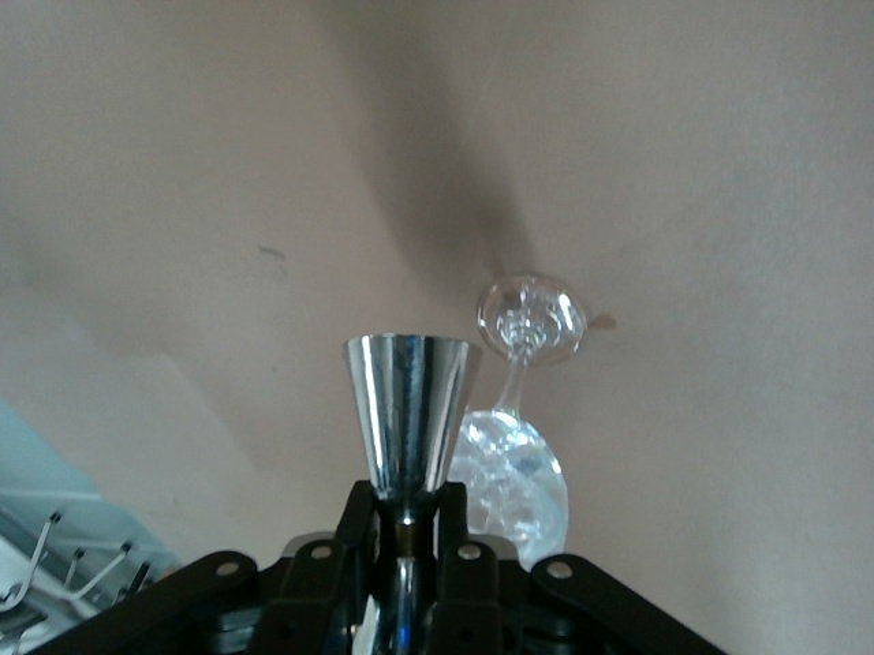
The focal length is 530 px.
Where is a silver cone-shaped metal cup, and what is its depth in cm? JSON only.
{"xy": [411, 378], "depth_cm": 14.4}
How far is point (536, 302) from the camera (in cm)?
32.5
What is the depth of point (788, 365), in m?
0.303
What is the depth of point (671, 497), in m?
0.401
